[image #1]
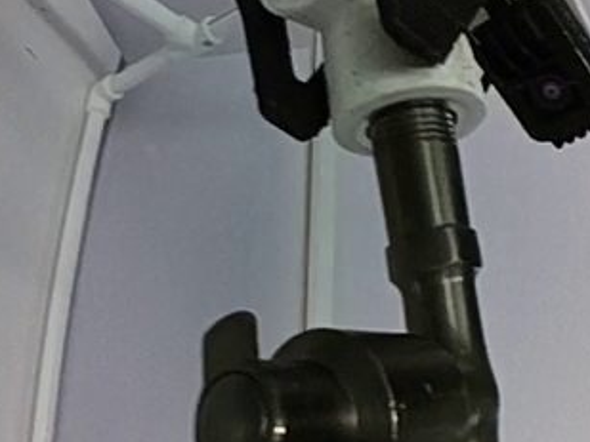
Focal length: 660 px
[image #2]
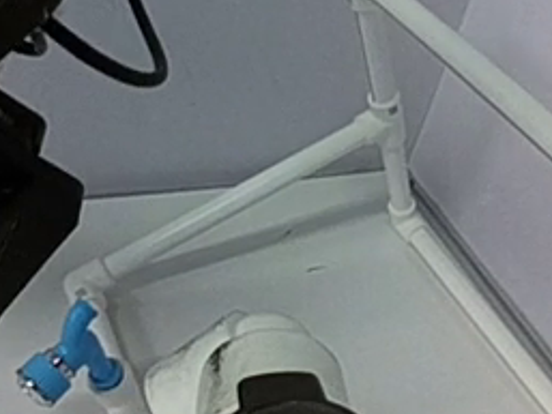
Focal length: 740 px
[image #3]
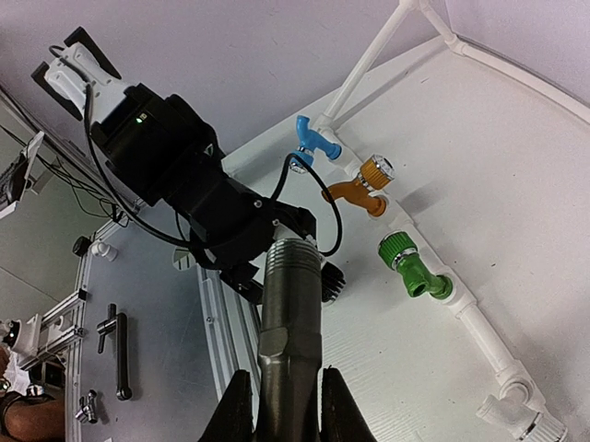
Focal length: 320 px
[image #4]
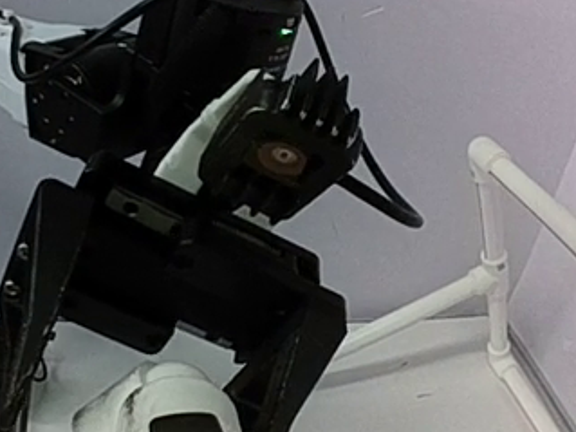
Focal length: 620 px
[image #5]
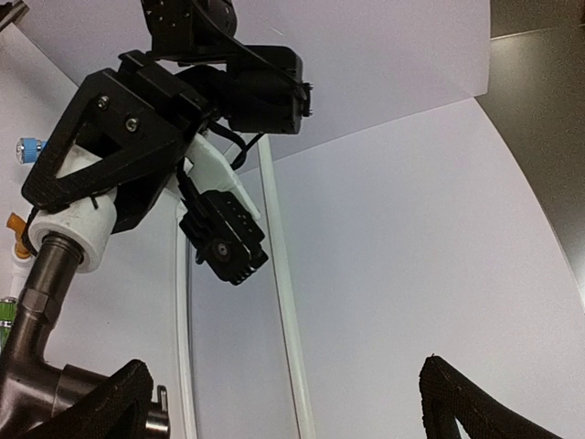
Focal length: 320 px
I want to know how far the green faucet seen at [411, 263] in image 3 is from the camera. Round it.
Approx. 29 centimetres
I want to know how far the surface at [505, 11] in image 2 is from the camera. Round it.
Approx. 86 centimetres
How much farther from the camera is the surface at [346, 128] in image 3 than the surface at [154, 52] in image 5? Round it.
44 centimetres
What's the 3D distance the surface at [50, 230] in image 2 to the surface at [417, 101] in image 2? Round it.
Approx. 83 centimetres
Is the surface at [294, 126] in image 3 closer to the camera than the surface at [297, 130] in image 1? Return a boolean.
False
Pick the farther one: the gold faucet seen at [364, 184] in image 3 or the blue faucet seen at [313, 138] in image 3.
The blue faucet
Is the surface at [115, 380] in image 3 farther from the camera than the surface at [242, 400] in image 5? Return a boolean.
False
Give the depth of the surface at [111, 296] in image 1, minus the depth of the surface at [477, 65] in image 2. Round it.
31 centimetres
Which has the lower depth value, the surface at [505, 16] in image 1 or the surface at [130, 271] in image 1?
The surface at [505, 16] in image 1
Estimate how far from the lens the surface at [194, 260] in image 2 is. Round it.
Approx. 82 centimetres
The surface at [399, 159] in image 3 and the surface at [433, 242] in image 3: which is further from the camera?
The surface at [399, 159] in image 3
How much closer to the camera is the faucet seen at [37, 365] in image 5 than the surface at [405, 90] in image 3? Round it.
55 centimetres
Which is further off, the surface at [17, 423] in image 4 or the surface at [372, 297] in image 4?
The surface at [372, 297] in image 4
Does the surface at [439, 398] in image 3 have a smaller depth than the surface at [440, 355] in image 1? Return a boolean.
False
